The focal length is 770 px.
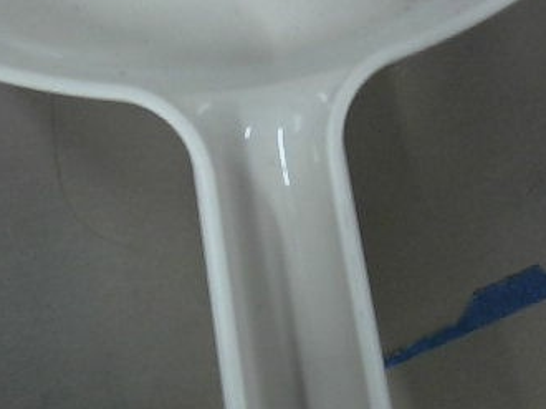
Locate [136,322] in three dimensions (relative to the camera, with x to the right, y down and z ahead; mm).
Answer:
(-38, 33, 215)

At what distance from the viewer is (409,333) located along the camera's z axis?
21.7cm

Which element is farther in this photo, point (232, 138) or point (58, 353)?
point (58, 353)

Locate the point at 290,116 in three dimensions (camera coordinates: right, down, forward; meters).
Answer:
(0.003, -0.017, 0.153)

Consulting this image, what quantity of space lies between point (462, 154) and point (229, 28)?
7.4cm

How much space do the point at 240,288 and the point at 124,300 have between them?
0.257ft

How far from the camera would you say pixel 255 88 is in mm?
156

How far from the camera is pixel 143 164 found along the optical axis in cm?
21.5

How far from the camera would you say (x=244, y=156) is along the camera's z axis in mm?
152

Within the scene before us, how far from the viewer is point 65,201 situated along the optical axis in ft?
0.704

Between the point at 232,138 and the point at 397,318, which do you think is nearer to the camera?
the point at 232,138

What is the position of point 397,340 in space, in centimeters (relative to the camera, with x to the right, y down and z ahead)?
(3.6, 3.9, 21.7)

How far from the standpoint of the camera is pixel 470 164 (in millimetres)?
218

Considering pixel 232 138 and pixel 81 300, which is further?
pixel 81 300

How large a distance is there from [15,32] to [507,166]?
141 mm

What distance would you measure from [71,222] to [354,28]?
0.311 ft

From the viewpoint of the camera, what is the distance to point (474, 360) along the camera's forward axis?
0.713 ft

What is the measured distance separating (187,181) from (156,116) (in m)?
0.020

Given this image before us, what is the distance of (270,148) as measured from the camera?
6.00 inches

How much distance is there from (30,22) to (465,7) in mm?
115

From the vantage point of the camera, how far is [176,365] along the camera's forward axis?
21.5 cm
